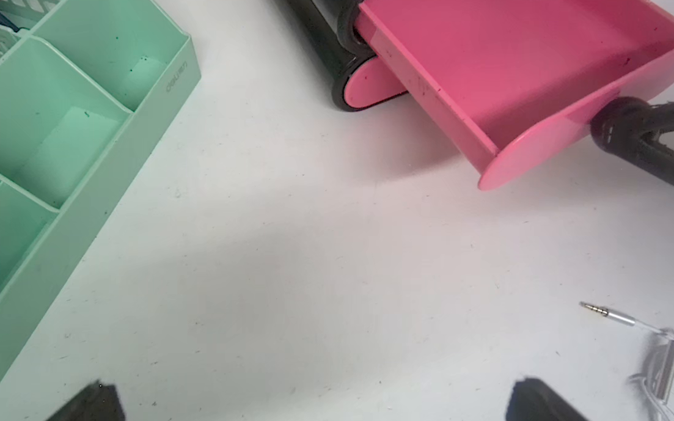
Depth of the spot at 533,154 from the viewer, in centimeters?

23.1 centimeters

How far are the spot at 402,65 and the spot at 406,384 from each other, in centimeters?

17.8 centimeters

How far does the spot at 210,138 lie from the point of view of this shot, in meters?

0.326 meters

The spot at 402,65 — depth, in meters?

0.238 meters

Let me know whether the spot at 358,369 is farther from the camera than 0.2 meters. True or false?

true

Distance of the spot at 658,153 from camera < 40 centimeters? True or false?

true

